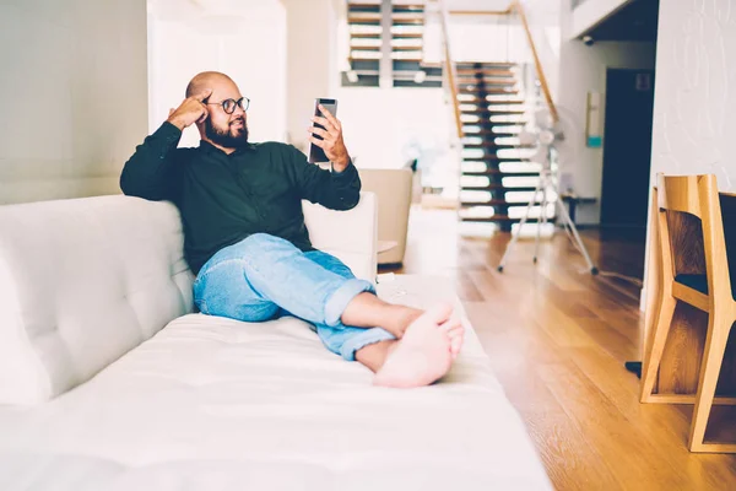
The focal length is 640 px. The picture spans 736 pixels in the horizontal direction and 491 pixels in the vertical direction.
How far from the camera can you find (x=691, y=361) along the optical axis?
2.39 metres

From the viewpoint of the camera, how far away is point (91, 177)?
7.01ft

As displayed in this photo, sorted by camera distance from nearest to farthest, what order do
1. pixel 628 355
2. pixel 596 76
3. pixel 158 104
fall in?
1. pixel 628 355
2. pixel 158 104
3. pixel 596 76

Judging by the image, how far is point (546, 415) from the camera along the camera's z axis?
215 cm

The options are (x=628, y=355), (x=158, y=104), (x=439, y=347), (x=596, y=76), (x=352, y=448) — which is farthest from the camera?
(x=596, y=76)

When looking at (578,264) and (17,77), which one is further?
(578,264)

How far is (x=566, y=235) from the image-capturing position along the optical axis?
783cm

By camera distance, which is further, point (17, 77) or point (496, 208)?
point (496, 208)

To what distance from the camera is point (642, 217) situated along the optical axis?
8.93 metres

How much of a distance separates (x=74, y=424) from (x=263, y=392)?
330 millimetres

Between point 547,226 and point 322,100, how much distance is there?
720 cm

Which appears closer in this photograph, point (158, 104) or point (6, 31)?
point (6, 31)

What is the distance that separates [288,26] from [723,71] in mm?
4220

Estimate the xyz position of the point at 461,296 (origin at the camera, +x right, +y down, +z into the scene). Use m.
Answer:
(0.60, 0.33, 4.09)

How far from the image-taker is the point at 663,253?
230 centimetres

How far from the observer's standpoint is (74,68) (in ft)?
6.50

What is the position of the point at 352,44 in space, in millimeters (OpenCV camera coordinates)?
(-267, -3486, 11102)

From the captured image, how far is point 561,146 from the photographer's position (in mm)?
5480

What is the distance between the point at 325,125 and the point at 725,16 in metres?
2.23

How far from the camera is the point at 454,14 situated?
11219mm

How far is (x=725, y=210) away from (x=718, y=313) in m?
0.80

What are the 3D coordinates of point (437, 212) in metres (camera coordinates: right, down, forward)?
(1.18, -0.55, 10.84)

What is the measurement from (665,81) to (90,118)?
10.3 ft
